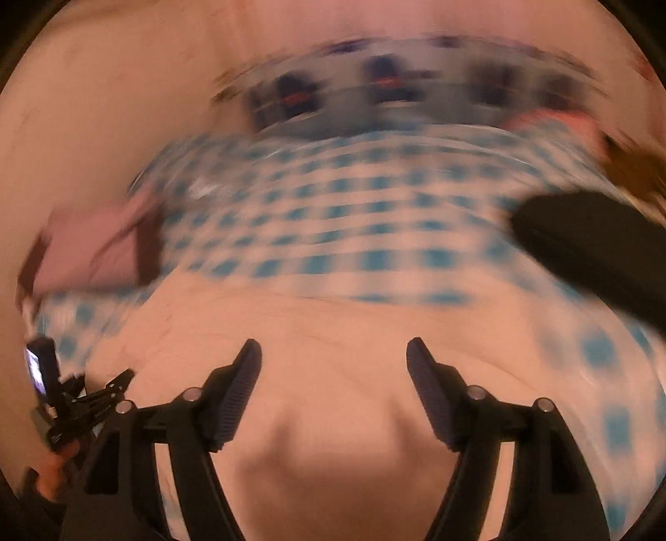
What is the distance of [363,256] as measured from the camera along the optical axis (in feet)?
1.550

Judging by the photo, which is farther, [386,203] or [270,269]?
[386,203]

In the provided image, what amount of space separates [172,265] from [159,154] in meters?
0.577

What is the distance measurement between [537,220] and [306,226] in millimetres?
509

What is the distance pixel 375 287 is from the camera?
405mm

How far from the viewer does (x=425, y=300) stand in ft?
1.156

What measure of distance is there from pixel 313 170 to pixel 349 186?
155 mm

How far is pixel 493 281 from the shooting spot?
1.117ft

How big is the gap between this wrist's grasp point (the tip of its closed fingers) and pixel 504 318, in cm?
26.8

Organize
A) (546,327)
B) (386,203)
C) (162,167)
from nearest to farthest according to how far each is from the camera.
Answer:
1. (546,327)
2. (386,203)
3. (162,167)

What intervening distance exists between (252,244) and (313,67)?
782 mm

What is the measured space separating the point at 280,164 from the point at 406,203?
0.501 m

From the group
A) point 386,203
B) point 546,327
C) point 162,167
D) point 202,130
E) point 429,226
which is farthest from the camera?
point 202,130

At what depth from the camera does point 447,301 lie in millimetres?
340

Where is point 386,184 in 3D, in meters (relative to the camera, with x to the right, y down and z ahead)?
(0.145, -0.266, 0.675)

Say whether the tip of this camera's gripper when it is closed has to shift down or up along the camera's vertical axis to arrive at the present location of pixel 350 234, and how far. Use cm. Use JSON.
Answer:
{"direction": "up", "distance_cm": 13.6}

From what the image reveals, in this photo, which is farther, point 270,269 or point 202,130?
point 202,130

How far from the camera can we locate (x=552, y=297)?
0.257m

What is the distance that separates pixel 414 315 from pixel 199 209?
755 mm

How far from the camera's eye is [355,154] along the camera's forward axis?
0.752 meters

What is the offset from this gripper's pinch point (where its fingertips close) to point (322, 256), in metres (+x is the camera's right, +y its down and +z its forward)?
(-0.023, -0.083, 0.376)

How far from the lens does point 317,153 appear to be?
0.814 m

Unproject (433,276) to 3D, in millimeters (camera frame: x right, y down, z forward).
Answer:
(159, -6, 389)

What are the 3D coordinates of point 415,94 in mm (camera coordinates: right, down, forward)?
(310, -706, 755)

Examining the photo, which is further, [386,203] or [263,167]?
[263,167]

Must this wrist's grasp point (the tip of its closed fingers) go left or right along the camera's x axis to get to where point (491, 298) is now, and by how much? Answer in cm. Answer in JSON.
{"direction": "right", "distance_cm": 22.3}

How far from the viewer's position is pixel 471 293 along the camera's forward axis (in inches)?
13.30
